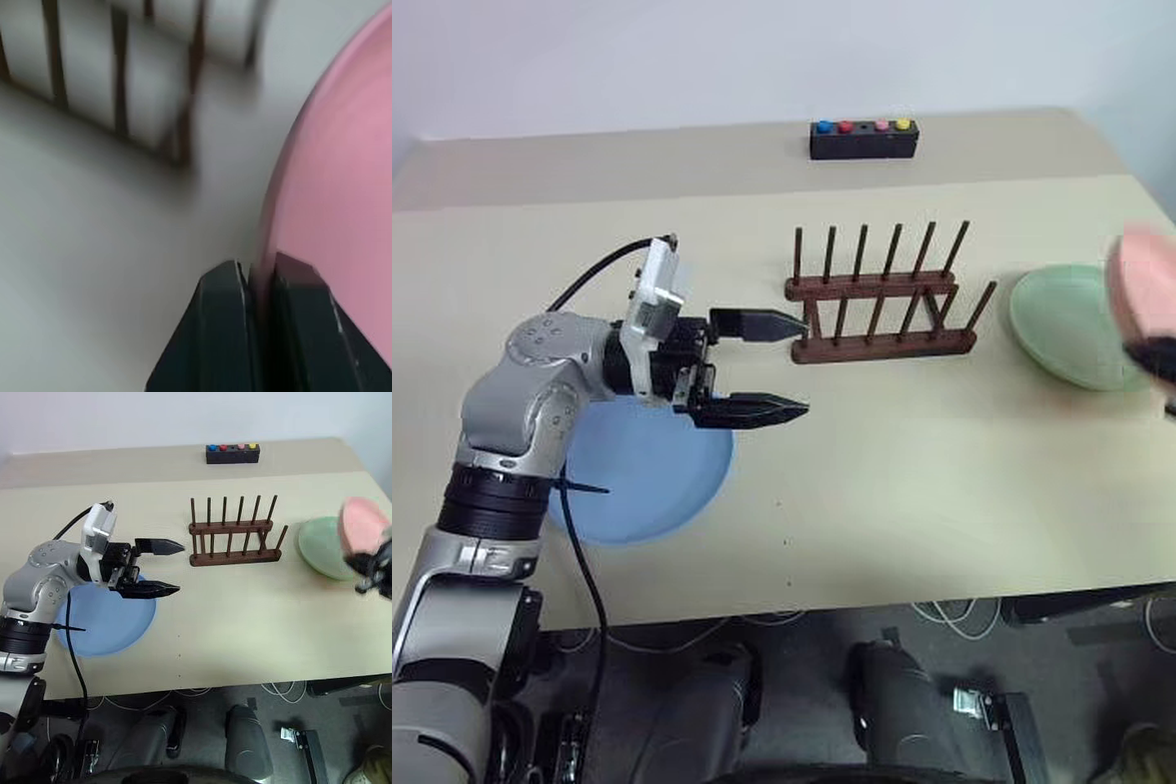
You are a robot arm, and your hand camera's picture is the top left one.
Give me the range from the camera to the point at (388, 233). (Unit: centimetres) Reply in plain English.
Its depth is about 13.4 centimeters.
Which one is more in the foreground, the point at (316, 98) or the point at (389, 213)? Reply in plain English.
That's the point at (316, 98).
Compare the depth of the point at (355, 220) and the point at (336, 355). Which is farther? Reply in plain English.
The point at (355, 220) is more distant.
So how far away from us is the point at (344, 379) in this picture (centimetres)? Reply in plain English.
Its depth is about 6.2 centimeters.
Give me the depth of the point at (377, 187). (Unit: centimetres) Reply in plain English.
13.5 centimeters.
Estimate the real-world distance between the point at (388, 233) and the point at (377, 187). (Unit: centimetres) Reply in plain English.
Roughly 1.3 centimeters in a straight line.
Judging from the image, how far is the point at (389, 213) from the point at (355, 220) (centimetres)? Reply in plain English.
Around 1.4 centimeters.
